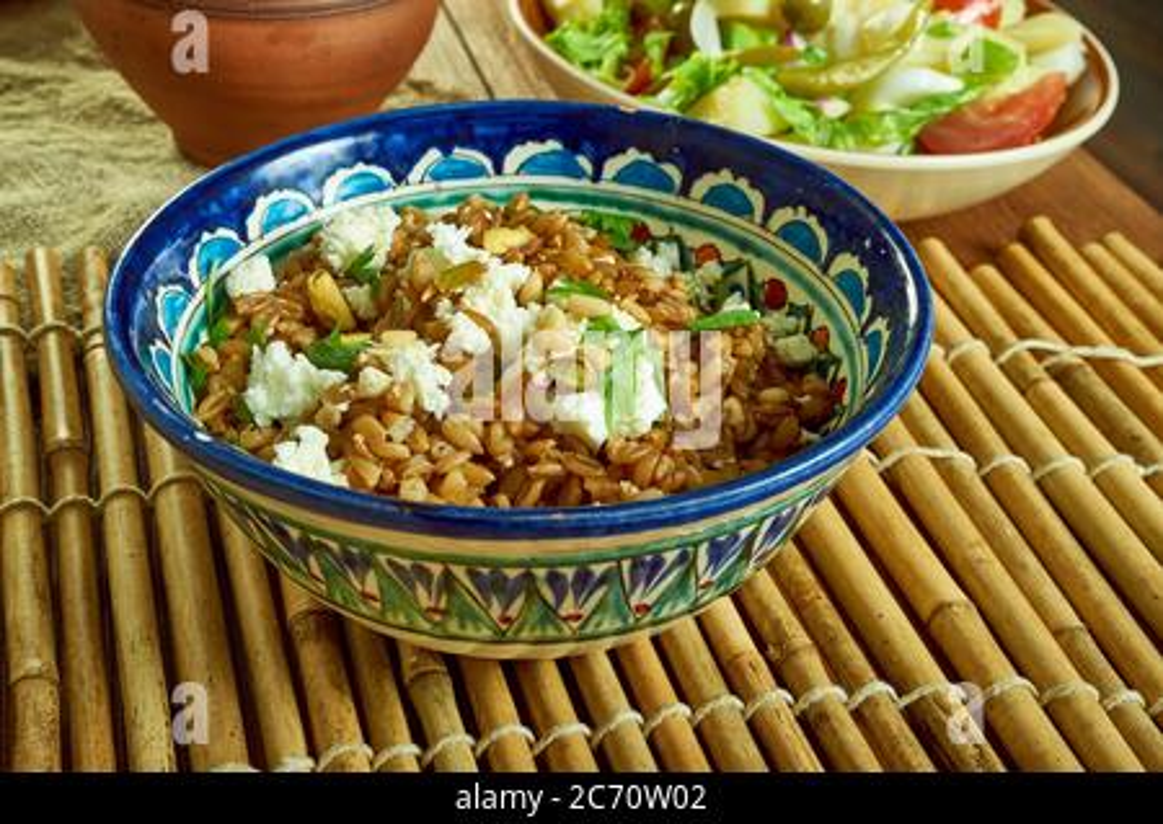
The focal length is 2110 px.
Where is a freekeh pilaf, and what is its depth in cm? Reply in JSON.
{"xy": [513, 360], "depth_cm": 45.3}
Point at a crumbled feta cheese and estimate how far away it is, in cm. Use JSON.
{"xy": [285, 383], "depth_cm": 45.3}
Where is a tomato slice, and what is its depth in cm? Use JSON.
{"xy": [998, 120], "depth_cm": 63.1}
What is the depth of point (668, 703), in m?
0.450
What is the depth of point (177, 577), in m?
0.475
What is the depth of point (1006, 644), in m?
0.471
